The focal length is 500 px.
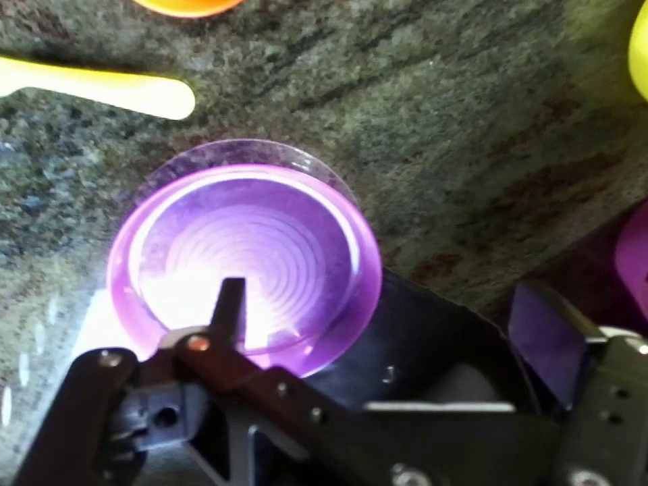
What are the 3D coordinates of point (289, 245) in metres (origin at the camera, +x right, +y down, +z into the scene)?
(-0.024, 0.002, 0.344)

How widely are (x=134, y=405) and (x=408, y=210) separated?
27.2 centimetres

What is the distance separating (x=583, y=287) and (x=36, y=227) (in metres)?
0.411

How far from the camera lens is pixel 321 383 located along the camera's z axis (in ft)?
1.376

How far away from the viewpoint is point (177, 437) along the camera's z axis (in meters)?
0.114

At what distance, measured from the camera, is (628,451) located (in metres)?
0.078

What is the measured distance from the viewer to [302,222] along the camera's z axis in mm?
337

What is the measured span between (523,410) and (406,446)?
0.323 m

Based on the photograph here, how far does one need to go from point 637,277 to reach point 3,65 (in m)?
0.424

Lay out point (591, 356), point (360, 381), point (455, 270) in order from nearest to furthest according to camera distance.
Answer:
point (591, 356) < point (455, 270) < point (360, 381)

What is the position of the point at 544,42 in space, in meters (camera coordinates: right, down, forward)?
(0.130, -0.119, 0.306)

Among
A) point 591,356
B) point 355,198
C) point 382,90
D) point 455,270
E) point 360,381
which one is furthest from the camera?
point 360,381

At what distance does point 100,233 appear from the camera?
0.319 meters

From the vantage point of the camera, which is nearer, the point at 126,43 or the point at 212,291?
the point at 126,43

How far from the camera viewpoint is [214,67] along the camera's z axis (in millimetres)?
279

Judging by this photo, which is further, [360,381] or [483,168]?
[360,381]

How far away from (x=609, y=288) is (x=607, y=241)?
0.048m

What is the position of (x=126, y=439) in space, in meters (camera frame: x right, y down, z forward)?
(-0.043, 0.043, 0.105)

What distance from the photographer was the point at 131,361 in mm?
105

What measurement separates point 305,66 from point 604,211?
0.246m

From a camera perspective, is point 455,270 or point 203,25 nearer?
point 203,25

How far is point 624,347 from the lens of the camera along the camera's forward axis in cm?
12.0

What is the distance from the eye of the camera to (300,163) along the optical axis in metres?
0.318
